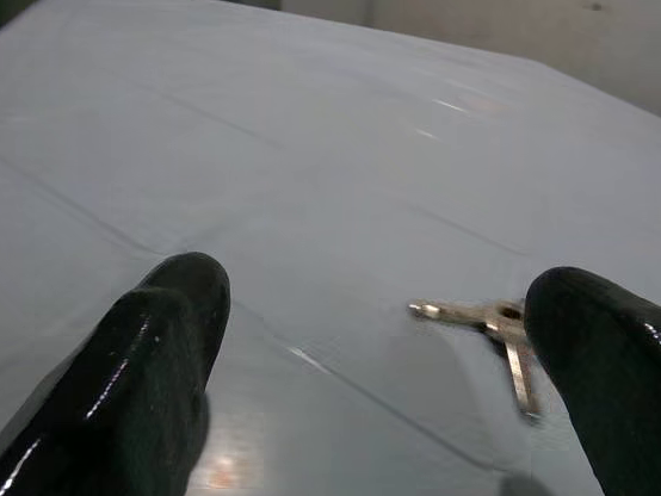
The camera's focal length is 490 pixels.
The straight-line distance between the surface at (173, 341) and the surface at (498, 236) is 17.7 cm.
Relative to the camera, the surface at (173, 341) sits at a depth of 7.1 cm.
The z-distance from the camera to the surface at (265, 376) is 11.9 cm.
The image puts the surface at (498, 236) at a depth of 21.6 cm.
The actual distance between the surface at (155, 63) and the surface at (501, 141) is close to 26.2 cm.
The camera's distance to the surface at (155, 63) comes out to 34.6 cm.
